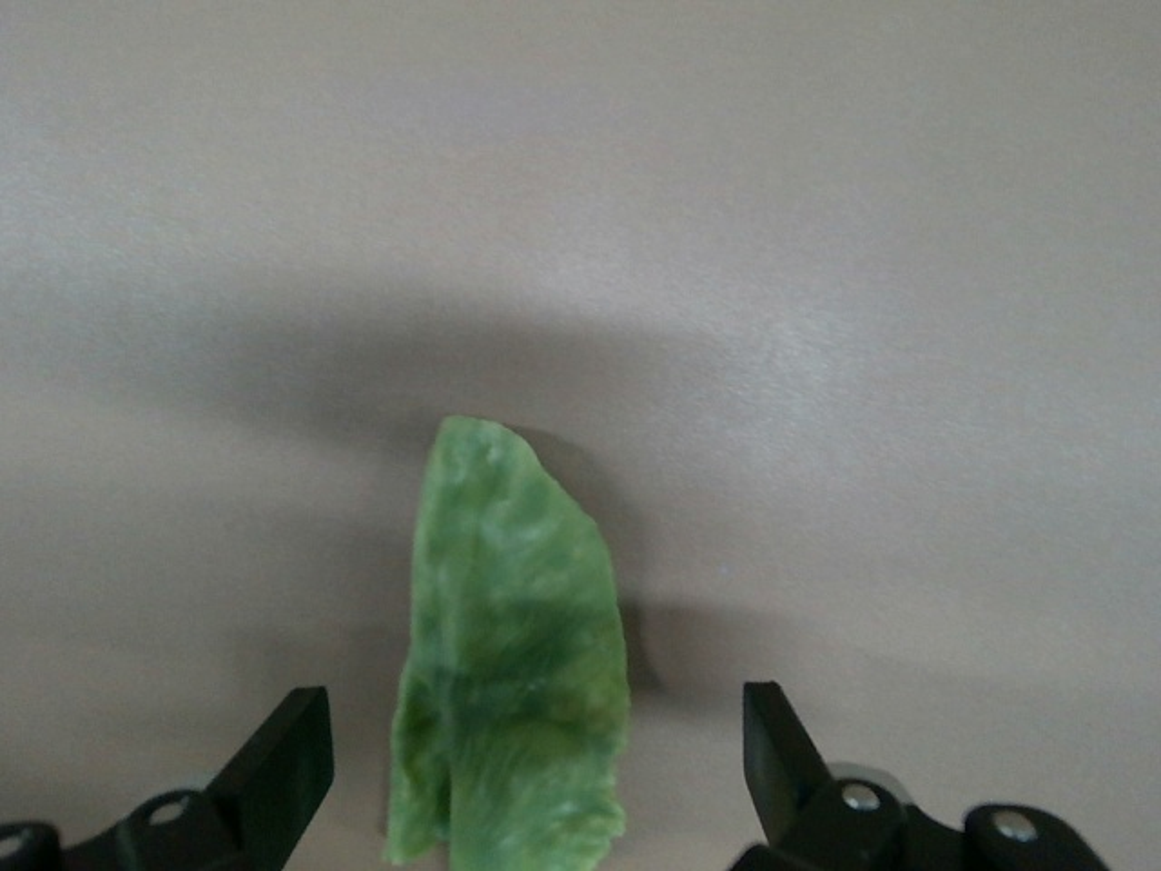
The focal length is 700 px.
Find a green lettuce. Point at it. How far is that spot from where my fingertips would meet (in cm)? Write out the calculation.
Where the fingertips would meet: at (538, 694), depth ≈ 16.4 cm
Green lettuce: at (510, 730), depth ≈ 16.5 cm
Ahead = object depth - fingertip depth = 16.5 - 16.4 = 0.1 cm
Right of the fingertips ≈ -0.7 cm
Down from the fingertips ≈ 0.9 cm
Total distance = √(ahead² + right² + down²) = √(0.1² + (-0.7)² + 0.9²) = 1.1 cm
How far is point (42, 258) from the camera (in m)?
0.174
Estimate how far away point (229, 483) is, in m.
0.179
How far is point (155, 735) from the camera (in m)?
0.185
